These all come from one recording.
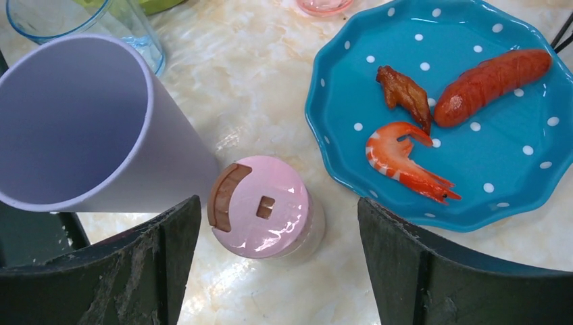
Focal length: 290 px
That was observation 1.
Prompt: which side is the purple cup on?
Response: left

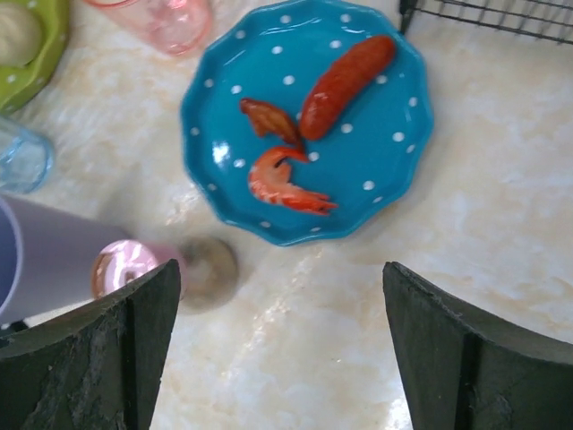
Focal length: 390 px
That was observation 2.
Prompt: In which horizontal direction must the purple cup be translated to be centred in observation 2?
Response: right

